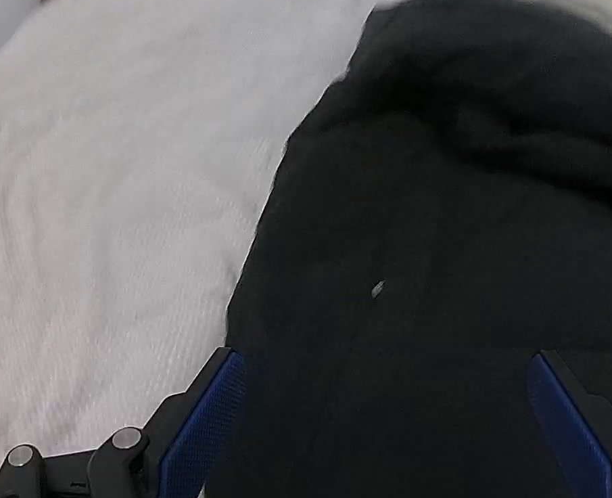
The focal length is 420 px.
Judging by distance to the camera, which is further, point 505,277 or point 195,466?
point 505,277

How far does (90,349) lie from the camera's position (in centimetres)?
26.1

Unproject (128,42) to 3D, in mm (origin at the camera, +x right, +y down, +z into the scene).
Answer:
(-265, -283, 503)

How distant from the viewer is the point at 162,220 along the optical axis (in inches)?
12.72

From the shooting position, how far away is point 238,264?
296 millimetres

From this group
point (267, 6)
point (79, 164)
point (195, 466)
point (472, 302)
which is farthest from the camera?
point (267, 6)

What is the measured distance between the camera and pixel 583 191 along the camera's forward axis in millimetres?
283

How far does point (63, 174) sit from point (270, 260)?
10.40 inches

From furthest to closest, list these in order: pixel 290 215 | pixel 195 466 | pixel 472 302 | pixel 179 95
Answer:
pixel 179 95, pixel 290 215, pixel 472 302, pixel 195 466

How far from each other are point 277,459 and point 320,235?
14.0 centimetres

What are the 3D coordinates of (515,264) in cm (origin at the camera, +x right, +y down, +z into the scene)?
(13.2, 1.0, 24.0)

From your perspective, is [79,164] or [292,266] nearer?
[292,266]

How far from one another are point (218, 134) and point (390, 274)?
0.226 meters

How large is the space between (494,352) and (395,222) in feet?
0.363

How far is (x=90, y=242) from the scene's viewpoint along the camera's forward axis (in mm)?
314

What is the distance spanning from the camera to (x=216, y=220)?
32.1cm

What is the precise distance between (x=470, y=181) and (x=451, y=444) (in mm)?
198

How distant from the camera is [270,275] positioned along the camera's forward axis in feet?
0.797

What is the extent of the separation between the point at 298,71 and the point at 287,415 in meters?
0.372

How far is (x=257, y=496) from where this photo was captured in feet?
0.542

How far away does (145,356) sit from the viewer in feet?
0.843

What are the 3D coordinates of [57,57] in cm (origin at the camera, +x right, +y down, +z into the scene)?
(-39.4, -27.8, 50.5)
